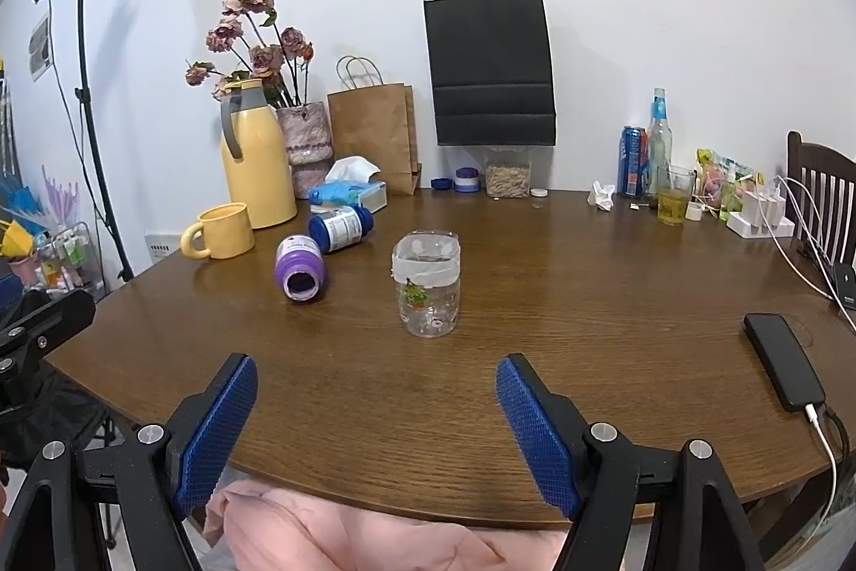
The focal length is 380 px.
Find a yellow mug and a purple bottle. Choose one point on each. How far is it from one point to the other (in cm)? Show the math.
Yellow mug: at (224, 228), depth ≈ 60.8 cm
Purple bottle: at (299, 266), depth ≈ 43.9 cm
Gap across the image ≈ 18.0 cm
Depth gap = 60.8 − 43.9 = 16.9 cm
Total distance = √(gap across the image² + depth gap²) = √(18.0² + 16.9²) = 24.7 cm
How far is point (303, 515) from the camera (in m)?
0.250
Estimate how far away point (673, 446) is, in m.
0.192
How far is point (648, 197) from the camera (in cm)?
70.1
